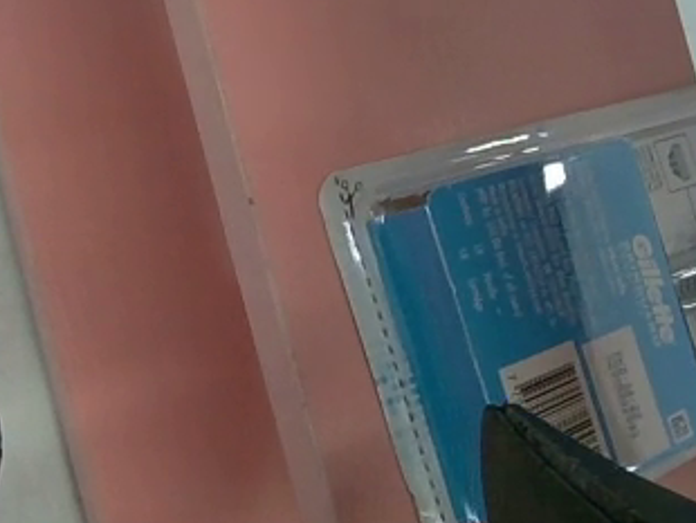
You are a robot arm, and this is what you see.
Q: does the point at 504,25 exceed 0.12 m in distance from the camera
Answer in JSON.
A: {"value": true}
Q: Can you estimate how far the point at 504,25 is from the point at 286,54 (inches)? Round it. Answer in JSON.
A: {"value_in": 3}
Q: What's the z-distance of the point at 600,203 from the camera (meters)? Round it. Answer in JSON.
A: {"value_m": 0.26}
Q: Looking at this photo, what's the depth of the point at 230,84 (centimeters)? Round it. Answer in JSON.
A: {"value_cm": 20}
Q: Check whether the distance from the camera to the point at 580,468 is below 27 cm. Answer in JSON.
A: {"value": true}
